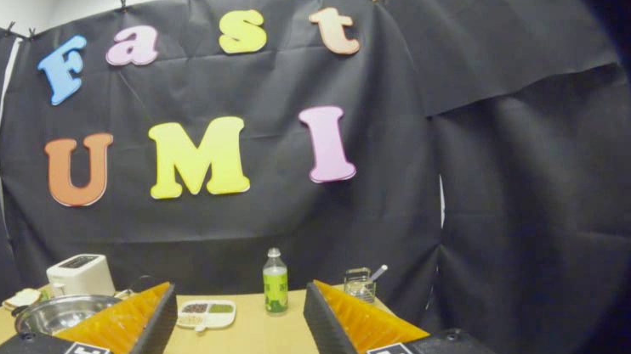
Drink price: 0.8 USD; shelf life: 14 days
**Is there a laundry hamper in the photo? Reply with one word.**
No

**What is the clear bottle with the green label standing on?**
It is standing on the table.

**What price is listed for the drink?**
0.8 USD

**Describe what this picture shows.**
Two orange-padded gripper fingers reach toward a table holding a metal bowl, a white appliance, a divided dish, a bottle and a glass container, with colourful letters on a black cloth behind.

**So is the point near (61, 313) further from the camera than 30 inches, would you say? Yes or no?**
no

